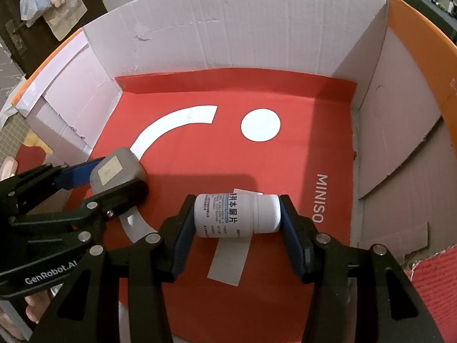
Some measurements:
For the cardboard box at <373, 49> to end up at the white bottle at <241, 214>, does it shift right or left?
A) right
B) left
-> B) left
Hey, in this wrist-cam shot, is the white bottle down or up from the cardboard box at <373, 49>?
A) up
B) down
-> B) down
